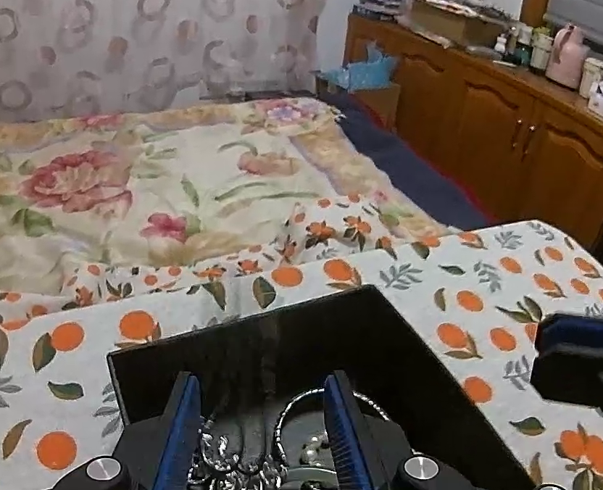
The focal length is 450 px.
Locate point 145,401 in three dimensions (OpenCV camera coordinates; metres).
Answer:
(-0.067, 0.067, 0.175)

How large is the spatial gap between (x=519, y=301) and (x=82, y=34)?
6.151ft

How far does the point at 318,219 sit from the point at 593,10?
5.407 ft

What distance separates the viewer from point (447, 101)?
162.6cm

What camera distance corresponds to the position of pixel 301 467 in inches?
6.95

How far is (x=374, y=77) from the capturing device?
180.4 centimetres

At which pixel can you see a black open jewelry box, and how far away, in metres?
(380,338), 0.212 metres

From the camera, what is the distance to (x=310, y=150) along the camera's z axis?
1.135 meters

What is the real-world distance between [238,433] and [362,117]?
1.269 m

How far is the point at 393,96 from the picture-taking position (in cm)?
181.0

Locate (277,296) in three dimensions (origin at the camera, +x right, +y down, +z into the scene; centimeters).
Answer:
(-1.5, 3.3, 28.1)

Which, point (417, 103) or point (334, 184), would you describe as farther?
point (417, 103)

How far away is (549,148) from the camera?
127.5 cm

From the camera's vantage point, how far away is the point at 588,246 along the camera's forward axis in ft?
3.949

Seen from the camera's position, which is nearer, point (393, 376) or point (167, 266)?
point (393, 376)

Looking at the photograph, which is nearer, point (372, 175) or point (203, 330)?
point (203, 330)

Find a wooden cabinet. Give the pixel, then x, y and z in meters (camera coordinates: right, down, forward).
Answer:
[518, 128], at (0.749, -0.405, 1.370)

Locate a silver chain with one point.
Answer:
(235, 469)

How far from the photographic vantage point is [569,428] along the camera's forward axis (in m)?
0.223

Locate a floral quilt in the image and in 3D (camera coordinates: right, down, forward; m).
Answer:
(119, 193), at (-0.375, -0.110, 0.871)

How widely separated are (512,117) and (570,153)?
0.851 feet
